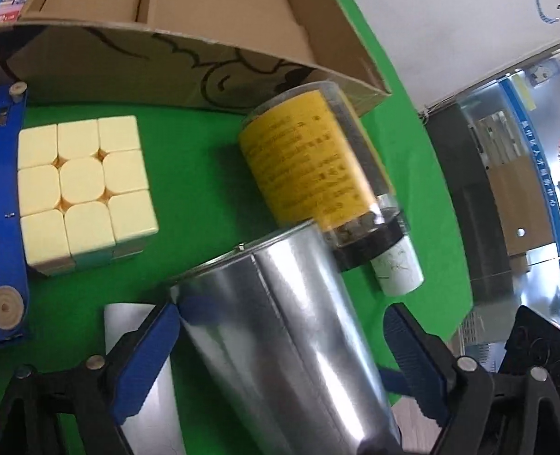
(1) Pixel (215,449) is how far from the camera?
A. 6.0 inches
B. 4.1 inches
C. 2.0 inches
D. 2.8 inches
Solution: A
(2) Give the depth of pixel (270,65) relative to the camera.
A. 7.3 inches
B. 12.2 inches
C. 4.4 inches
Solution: A
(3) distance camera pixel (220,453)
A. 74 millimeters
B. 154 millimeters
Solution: B
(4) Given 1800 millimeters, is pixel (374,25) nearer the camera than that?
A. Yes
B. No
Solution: A
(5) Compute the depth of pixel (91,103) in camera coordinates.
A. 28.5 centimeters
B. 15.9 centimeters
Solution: B
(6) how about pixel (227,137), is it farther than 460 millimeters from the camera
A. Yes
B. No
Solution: B
